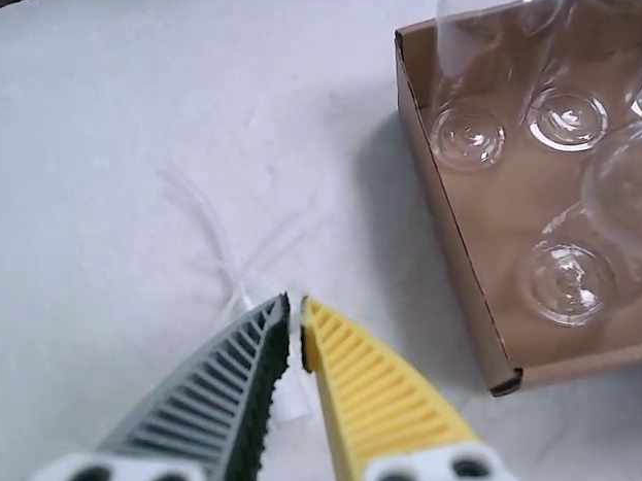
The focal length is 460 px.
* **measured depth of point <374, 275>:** 22 cm
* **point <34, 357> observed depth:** 23 cm
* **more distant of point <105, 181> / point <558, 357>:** point <105, 181>
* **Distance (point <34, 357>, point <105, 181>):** 10 cm
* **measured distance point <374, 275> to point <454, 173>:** 6 cm
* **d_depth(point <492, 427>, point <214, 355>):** 8 cm
